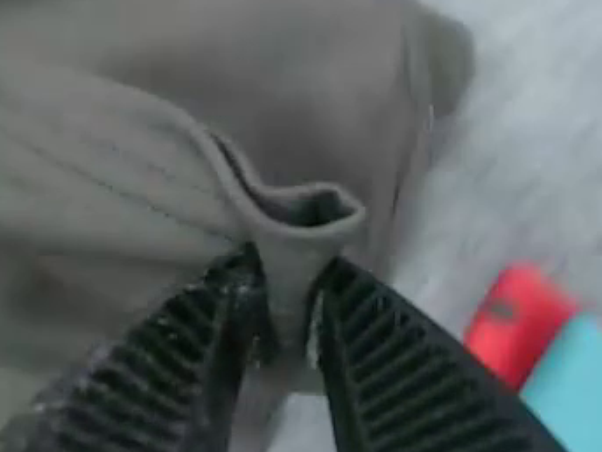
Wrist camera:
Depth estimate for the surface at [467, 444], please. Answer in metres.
0.093 metres
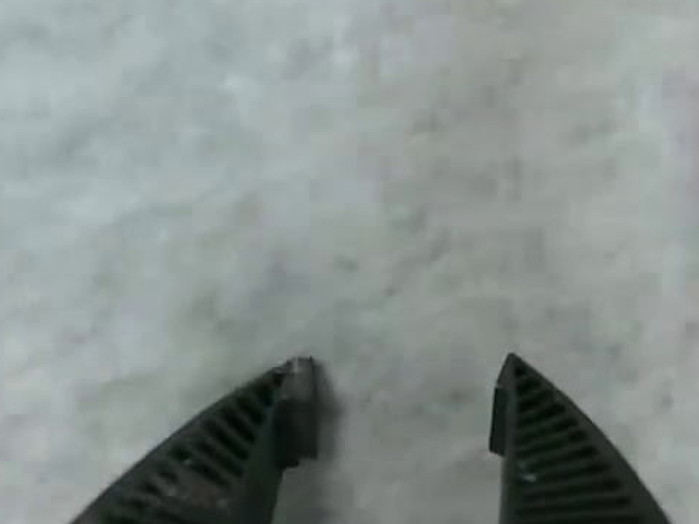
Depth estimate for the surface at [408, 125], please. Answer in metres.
0.128 metres
